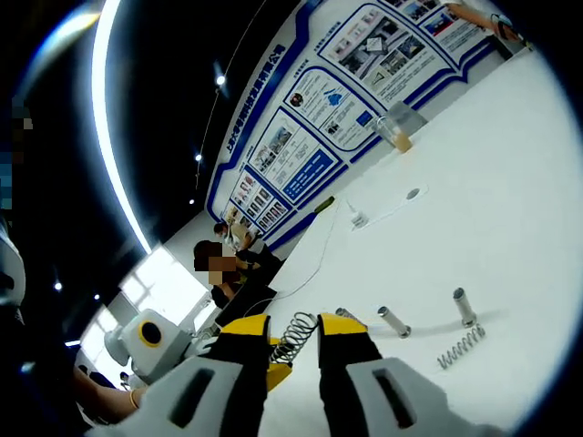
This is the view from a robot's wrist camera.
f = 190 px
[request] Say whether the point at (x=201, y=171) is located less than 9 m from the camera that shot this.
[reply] Yes.
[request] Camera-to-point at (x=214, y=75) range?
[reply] Around 1.91 m.
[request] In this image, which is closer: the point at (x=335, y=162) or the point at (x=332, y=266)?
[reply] The point at (x=332, y=266).
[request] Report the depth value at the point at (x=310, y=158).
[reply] Around 2.43 m.
